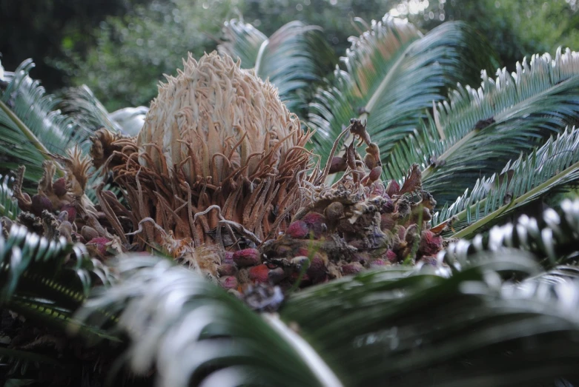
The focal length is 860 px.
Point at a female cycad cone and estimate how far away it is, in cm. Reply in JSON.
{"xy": [211, 157], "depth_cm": 117.6}
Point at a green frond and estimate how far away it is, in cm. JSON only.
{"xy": [395, 80], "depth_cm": 163.1}
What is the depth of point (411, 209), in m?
1.153
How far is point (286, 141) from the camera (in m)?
1.221
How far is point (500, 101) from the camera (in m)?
1.452
